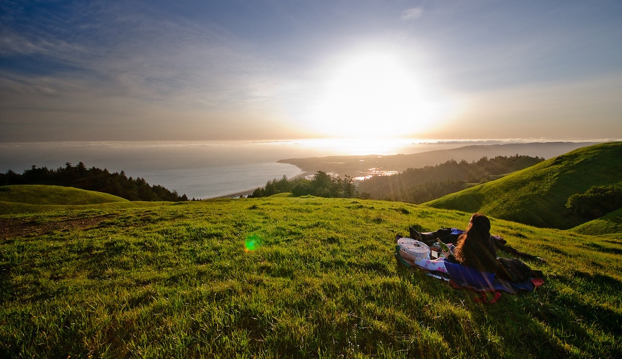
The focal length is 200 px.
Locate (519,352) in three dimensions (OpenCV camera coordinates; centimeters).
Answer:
(353, 292, 343)

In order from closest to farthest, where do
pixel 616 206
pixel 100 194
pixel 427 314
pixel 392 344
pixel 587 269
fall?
pixel 392 344
pixel 427 314
pixel 587 269
pixel 616 206
pixel 100 194

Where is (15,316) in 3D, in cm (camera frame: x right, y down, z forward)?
(-618, 286, 425)

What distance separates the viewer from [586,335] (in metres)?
3.87

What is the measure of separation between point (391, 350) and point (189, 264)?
6.40 meters

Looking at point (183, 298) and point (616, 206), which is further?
point (616, 206)

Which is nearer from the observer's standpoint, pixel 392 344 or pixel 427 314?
pixel 392 344

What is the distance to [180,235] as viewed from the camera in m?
9.94

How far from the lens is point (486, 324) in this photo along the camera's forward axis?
13.0 feet

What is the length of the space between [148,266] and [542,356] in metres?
9.99

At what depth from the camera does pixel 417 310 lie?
428 centimetres

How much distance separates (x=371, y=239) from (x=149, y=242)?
997 cm

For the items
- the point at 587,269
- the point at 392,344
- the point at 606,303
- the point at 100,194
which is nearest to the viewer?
the point at 392,344

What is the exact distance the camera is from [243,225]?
1187cm

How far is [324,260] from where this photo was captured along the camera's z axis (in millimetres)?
6645

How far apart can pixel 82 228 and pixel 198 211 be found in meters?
6.83

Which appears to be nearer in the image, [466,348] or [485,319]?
[466,348]

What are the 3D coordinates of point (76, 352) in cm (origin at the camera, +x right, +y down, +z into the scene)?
(-368, 270, 318)

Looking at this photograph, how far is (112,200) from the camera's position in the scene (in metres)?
43.7

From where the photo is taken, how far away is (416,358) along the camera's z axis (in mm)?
3209

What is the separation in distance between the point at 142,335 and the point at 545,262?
11.7 meters

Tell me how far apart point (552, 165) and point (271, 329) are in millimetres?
65474

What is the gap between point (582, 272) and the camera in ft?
21.0
